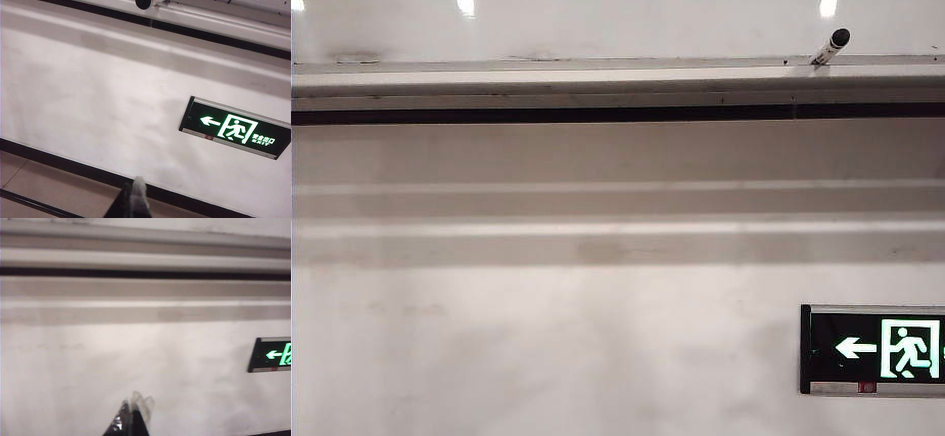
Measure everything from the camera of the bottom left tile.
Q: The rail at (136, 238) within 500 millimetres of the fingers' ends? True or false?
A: true
